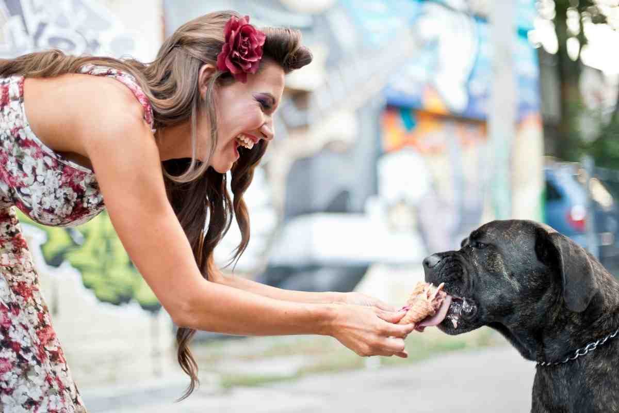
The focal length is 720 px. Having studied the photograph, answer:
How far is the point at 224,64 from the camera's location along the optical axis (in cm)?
242

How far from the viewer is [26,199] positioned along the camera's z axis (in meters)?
2.33

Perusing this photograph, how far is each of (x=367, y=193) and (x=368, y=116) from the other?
115cm

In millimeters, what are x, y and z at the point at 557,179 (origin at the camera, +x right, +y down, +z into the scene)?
(5131, -550, 14805)

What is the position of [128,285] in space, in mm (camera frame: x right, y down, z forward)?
(-1831, 802, 7242)

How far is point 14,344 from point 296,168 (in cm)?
764

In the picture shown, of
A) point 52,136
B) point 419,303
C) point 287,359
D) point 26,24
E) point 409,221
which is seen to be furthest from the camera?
point 409,221

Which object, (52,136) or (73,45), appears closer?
(52,136)

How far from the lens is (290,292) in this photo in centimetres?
303

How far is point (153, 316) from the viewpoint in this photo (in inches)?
290

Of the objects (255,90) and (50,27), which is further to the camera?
(50,27)

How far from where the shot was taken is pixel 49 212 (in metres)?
2.35

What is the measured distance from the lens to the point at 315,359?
345 inches

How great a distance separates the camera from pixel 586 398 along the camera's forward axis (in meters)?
2.83

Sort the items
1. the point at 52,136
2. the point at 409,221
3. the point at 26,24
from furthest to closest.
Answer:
the point at 409,221
the point at 26,24
the point at 52,136

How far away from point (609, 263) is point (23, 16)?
10701mm

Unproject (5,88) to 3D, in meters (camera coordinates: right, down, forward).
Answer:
(-0.99, -0.39, 2.34)

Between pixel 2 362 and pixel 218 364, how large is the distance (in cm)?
636

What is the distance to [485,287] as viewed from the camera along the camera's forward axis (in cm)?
316

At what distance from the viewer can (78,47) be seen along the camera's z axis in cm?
678

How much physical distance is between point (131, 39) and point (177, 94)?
5.02m

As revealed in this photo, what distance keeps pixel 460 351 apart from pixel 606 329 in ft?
23.8

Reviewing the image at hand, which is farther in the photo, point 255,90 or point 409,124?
point 409,124
